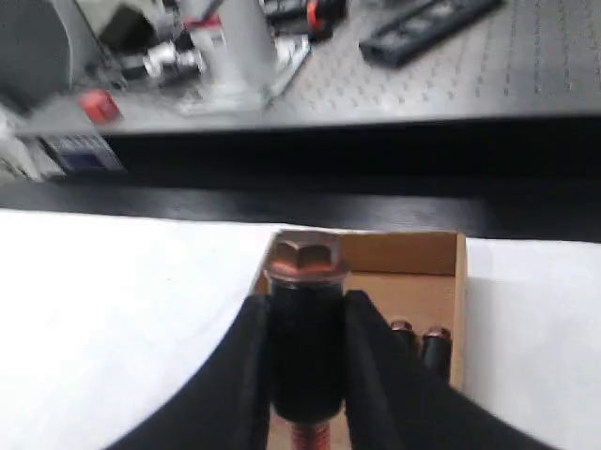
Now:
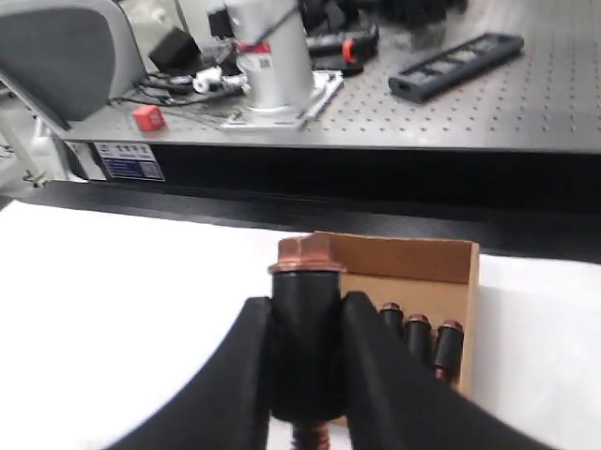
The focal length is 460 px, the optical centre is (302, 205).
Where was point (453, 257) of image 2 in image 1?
[437, 248]
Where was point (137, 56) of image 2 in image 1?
[90, 36]
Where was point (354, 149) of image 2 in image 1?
[325, 127]
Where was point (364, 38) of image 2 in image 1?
[330, 0]
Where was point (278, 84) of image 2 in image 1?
[236, 59]
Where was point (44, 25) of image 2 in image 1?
out of view
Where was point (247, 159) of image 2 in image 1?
[210, 146]
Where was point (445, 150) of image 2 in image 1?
[425, 122]
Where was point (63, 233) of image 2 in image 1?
[17, 243]
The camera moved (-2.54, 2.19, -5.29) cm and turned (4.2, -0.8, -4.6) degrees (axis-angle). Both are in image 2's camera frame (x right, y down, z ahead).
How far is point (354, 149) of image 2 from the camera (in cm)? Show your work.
Match in image 1: (325, 127)
Lens distortion: small
Without the rotation = (325, 127) rotated by (-4.2, 0.8, 4.6) degrees = (336, 164)
Disparity in x = 336 − 354 = -18 px
Pixels from centre = 336 − 302 = 34 px
Depth = (focal length × move right − pixels from centre × move ahead) / disparity = (460 × (-2.54) − 34 × (-5.29)) / (-18) = (-1168.4 − (-179.86)) / (-18) = -988.54 / (-18) = 54.9 cm
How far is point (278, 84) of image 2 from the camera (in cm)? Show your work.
Match in image 1: (236, 59)
Lens distortion: small
Without the rotation = (236, 59) rotated by (-4.2, 0.8, 4.6) degrees = (254, 91)
Disparity in x = 254 − 278 = -24 px
Pixels from centre = 254 − 302 = -48 px
Depth = (focal length × move right − pixels from centre × move ahead) / disparity = (460 × (-2.54) − (-48) × (-5.29)) / (-24) = (-1168.4 − 253.92) / (-24) = -1422.32 / (-24) = 59.3 cm
